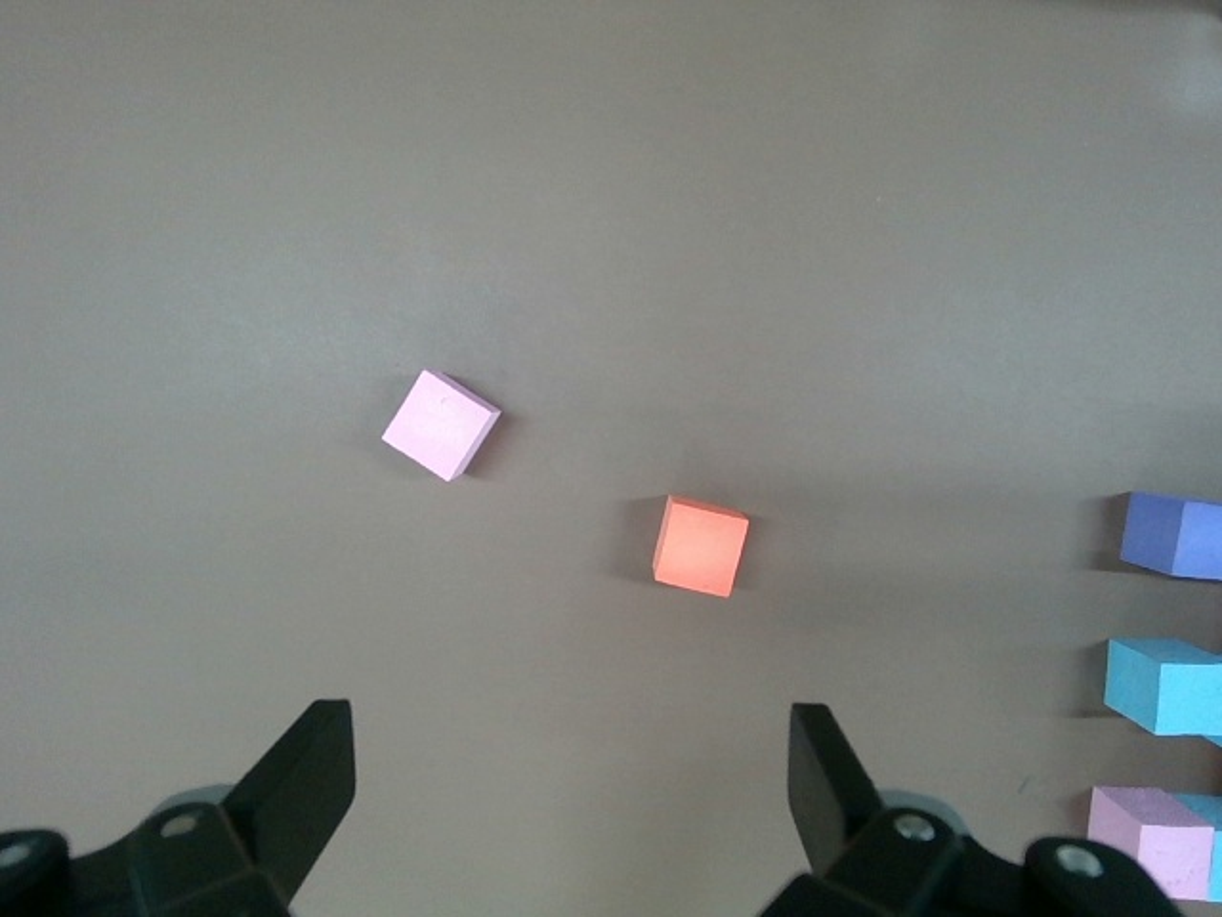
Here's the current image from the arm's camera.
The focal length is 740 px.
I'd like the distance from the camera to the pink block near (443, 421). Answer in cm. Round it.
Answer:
56 cm.
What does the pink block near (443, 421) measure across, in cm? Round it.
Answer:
6 cm.
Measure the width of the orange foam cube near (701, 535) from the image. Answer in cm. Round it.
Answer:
6 cm.
